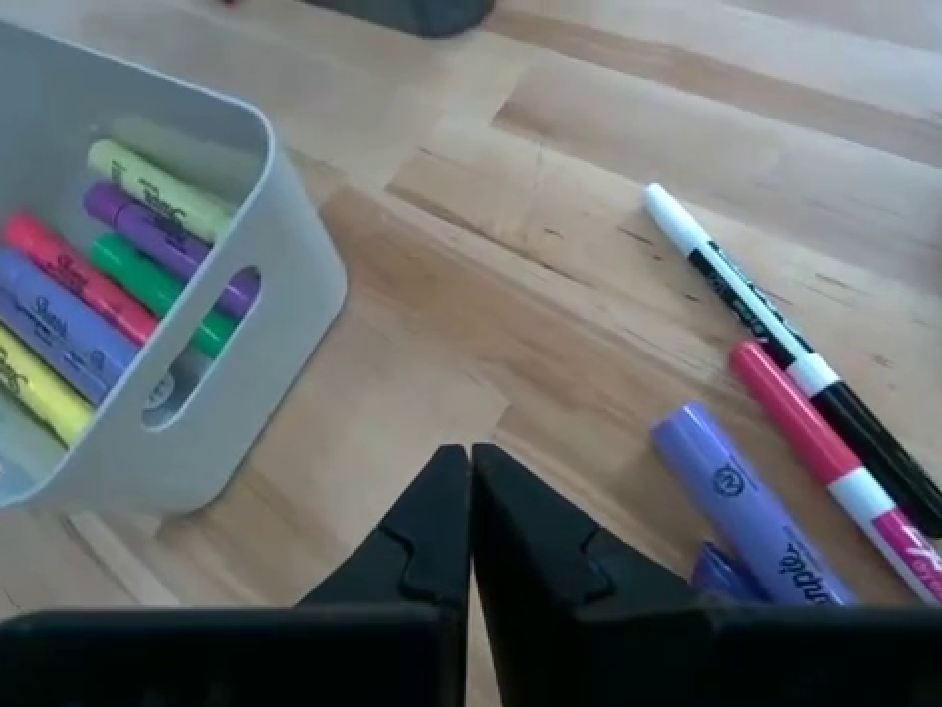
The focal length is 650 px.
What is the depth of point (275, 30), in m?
0.334
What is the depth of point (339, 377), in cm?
24.8
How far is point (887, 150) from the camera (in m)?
0.218
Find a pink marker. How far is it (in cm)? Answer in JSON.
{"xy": [827, 457], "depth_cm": 18.3}
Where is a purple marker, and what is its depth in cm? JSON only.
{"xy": [733, 498], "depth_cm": 17.9}
